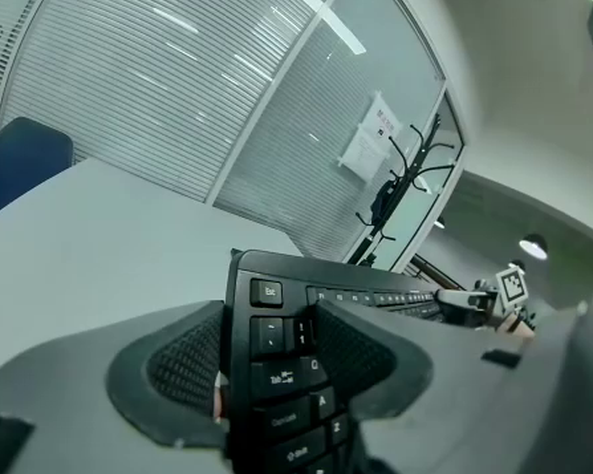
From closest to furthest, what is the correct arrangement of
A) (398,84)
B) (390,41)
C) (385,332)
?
(385,332), (390,41), (398,84)

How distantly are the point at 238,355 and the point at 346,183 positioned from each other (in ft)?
3.871

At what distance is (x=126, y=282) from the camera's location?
0.297m

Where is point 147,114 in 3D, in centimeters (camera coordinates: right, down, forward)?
(-55.6, -44.5, 53.3)

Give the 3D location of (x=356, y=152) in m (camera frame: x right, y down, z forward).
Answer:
(0.352, -0.473, 1.063)

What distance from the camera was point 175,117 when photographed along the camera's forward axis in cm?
59.0

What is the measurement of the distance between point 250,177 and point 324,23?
83.7cm

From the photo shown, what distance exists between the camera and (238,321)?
0.335 feet

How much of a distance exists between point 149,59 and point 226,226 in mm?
722

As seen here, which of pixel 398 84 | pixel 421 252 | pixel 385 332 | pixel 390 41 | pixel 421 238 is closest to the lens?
pixel 385 332

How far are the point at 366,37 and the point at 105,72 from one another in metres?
1.240

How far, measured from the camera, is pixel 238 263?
108 mm

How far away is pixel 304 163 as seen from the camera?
97.1 centimetres

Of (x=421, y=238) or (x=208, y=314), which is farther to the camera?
(x=421, y=238)

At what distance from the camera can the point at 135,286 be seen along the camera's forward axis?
0.307 metres

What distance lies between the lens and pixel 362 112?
3.130 feet

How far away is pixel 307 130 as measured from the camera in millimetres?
880

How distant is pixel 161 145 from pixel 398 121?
4.427 feet

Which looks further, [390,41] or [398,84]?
[398,84]

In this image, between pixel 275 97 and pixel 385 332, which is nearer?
pixel 385 332

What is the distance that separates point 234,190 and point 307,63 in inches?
27.25

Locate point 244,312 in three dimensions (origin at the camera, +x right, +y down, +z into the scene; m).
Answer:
(-0.027, 0.041, 0.104)

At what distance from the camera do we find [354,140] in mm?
1016
